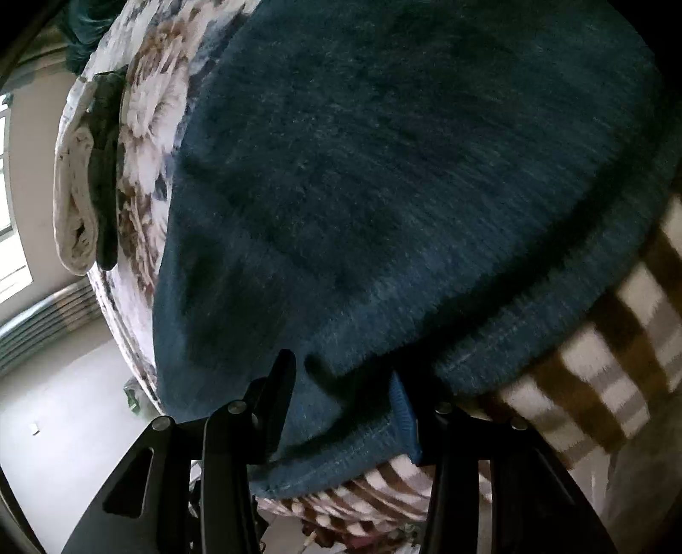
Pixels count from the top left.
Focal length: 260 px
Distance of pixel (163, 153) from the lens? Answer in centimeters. about 15cm
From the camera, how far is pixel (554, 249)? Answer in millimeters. about 58mm
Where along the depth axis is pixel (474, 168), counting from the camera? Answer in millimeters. about 64mm
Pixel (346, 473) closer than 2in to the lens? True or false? false
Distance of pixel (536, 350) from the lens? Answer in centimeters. about 7cm
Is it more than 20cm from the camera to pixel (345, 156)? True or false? false
